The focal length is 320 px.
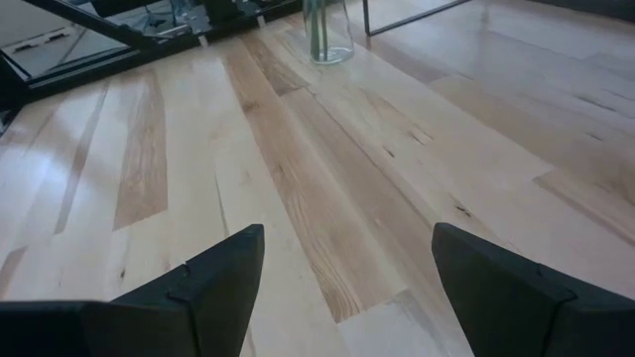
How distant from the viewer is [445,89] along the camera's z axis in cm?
30.9

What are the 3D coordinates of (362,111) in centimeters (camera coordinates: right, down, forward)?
(4.2, -6.6, 31.1)

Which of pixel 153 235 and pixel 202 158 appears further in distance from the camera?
pixel 202 158

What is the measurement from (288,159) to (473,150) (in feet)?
0.486

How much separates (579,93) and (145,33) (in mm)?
605

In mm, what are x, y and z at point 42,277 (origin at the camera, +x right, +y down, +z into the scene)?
(-204, 72, 235)

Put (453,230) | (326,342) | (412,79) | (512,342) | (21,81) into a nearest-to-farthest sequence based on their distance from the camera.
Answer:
(512,342) < (453,230) < (326,342) < (412,79) < (21,81)

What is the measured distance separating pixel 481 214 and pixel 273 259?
13.4 centimetres

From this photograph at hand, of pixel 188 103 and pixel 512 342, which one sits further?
pixel 188 103

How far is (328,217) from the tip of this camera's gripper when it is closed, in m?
0.114

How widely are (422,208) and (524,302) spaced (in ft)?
0.488

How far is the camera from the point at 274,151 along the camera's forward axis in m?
0.292

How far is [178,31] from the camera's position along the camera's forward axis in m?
0.585

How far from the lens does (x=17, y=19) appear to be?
151.22 inches

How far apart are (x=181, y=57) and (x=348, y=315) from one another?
20.58 inches

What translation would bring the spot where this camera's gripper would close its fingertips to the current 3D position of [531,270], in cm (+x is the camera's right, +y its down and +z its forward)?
(3.7, 0.2, -3.8)

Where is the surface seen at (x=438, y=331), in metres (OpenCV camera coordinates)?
(0.058, 0.074, 0.157)

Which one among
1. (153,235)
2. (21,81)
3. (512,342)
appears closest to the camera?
(512,342)

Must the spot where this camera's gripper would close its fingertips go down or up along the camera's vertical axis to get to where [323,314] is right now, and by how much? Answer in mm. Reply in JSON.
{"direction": "down", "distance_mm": 55}

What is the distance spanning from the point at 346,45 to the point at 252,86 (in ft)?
0.428

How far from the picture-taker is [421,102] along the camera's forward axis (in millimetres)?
302

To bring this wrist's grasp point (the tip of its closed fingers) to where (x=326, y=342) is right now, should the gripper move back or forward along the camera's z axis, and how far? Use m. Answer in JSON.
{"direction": "forward", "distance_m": 0.054}

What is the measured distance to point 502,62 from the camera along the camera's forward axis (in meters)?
0.325

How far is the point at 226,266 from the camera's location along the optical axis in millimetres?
74

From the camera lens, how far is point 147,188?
0.945 ft

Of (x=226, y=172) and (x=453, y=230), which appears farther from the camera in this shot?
(x=226, y=172)

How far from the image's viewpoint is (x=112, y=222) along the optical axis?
0.868ft
